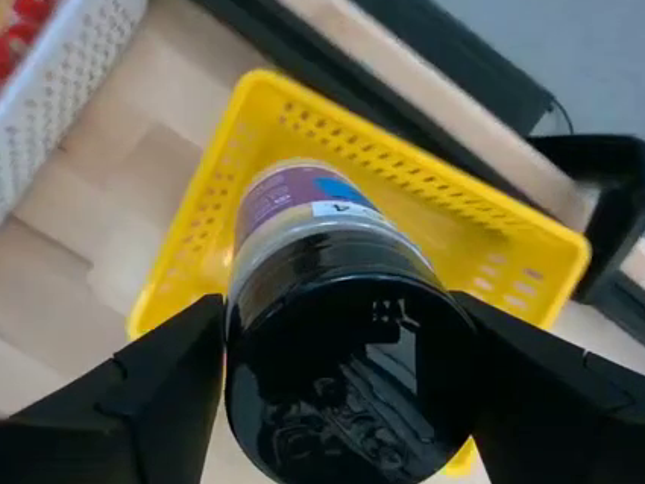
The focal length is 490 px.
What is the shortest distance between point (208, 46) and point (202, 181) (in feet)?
0.27

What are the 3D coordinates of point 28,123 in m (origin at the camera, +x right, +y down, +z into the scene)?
(-0.103, -0.041, 0.167)

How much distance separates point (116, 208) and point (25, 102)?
82mm

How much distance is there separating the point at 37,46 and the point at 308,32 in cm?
11.2

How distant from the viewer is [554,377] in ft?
0.23

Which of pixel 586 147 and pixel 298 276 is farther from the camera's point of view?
pixel 586 147

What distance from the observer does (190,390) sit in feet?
0.26

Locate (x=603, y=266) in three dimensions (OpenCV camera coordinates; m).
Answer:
(0.127, 0.011, 0.230)

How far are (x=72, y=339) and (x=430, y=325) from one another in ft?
0.70

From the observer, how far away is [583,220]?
0.818 feet

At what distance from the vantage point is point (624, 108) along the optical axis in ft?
3.68

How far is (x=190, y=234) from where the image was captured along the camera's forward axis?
190 millimetres

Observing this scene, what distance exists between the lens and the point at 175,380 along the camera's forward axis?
7.2 centimetres

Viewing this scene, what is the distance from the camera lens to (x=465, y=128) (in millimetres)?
243

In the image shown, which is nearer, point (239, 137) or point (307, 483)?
point (307, 483)

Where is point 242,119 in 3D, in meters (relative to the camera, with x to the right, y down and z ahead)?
(-0.030, -0.045, 0.181)

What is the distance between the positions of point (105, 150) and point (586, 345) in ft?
0.87

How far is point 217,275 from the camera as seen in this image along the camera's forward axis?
235mm

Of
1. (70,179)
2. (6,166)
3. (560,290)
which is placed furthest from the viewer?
(70,179)

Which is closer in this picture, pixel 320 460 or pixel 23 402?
pixel 320 460

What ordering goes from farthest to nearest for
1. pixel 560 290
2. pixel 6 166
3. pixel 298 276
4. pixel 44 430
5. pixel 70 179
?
pixel 70 179, pixel 560 290, pixel 6 166, pixel 298 276, pixel 44 430

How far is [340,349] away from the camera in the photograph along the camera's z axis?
0.08 m
